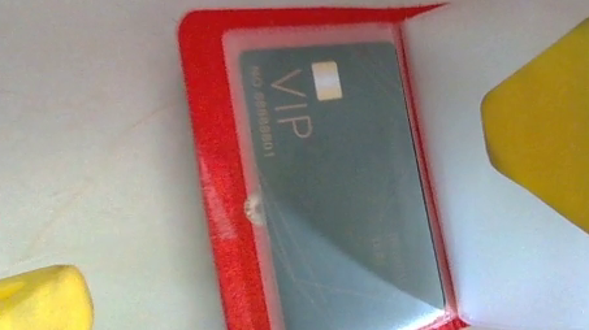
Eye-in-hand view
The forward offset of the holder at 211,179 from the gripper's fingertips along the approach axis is 3.7 cm.
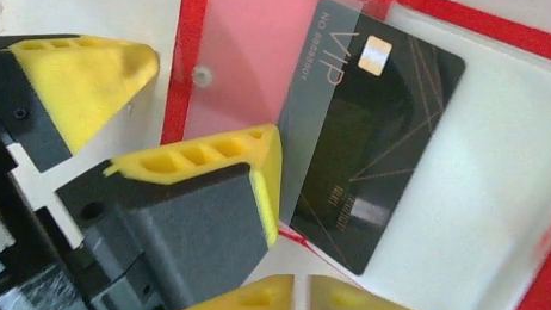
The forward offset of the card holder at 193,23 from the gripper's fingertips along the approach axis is 13.0 cm.
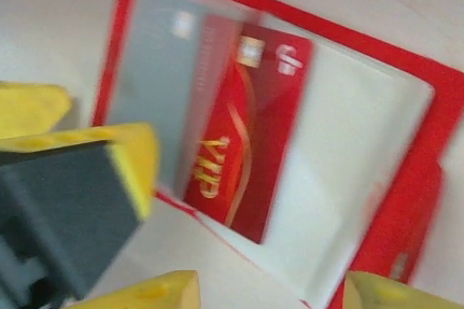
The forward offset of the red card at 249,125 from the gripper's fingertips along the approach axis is 9.0 cm.
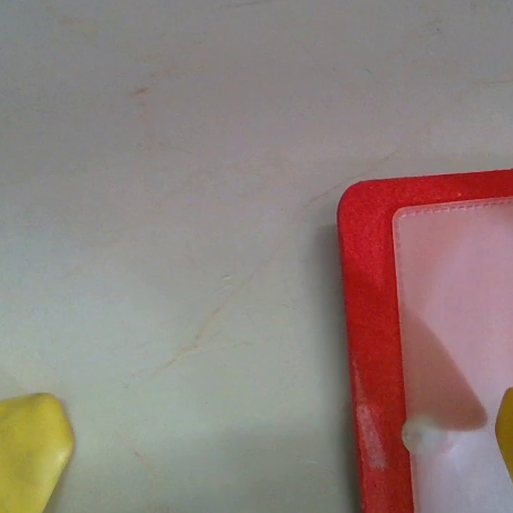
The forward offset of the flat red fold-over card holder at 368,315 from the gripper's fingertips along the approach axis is 0.6 cm.
